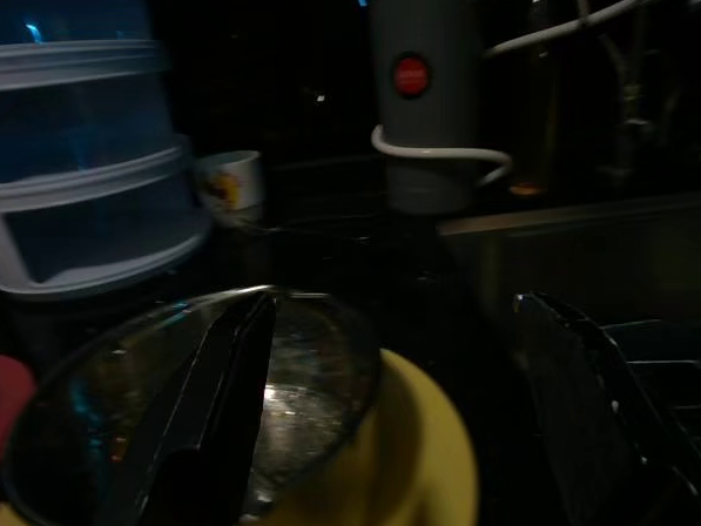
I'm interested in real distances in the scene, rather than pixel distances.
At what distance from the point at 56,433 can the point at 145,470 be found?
0.567ft

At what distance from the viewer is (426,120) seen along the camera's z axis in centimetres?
50.8

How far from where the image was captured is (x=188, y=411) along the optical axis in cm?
7.2

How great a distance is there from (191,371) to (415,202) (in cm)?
49.6

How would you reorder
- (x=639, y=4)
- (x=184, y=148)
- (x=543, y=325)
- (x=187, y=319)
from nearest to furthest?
(x=543, y=325), (x=187, y=319), (x=639, y=4), (x=184, y=148)

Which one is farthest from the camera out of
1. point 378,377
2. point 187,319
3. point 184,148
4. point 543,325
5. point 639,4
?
point 184,148

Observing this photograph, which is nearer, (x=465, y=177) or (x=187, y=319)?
(x=187, y=319)

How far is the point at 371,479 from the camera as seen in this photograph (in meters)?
0.220

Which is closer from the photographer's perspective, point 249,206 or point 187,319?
point 187,319

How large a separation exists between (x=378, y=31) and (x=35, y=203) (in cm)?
36.9

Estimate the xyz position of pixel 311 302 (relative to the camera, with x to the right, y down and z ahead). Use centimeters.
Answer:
(-2.1, 2.1, 26.8)

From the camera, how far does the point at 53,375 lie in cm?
22.2

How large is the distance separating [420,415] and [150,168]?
1.178ft

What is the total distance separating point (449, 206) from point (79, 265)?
406mm

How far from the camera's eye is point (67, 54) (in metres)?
0.403

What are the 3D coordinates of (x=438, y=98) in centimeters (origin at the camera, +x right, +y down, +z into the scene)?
(9.4, -17.5, 49.7)

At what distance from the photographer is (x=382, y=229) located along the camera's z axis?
54.0cm

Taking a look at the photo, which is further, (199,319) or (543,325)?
(199,319)

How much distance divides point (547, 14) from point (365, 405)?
0.501 m

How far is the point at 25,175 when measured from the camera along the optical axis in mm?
448

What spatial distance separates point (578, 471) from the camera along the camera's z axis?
76 millimetres

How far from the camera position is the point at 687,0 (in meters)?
0.393

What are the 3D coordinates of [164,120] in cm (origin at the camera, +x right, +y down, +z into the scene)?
(-22.3, -17.3, 58.0)
